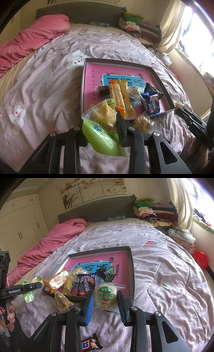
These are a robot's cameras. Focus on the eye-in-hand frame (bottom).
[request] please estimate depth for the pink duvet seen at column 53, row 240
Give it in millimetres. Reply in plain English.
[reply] Judging by eye, the pink duvet seen at column 53, row 240 is 652 millimeters from the camera.
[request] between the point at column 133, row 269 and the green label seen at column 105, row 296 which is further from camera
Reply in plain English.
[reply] For the point at column 133, row 269 versus the green label seen at column 105, row 296, the deeper object is the point at column 133, row 269.
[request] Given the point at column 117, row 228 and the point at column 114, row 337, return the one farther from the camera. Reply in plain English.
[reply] Seen from the camera, of the point at column 117, row 228 and the point at column 114, row 337 the further one is the point at column 117, row 228.
